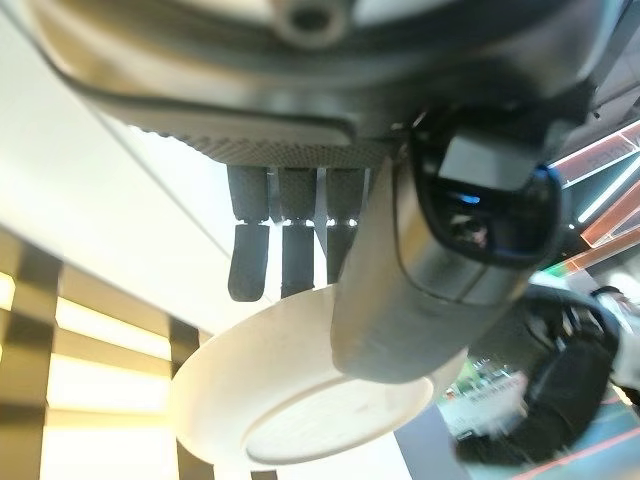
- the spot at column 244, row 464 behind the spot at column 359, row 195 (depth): 5.5 centimeters.
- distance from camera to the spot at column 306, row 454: 21.6 centimeters.
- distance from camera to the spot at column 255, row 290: 14.2 centimeters.
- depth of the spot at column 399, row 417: 19.9 centimeters.
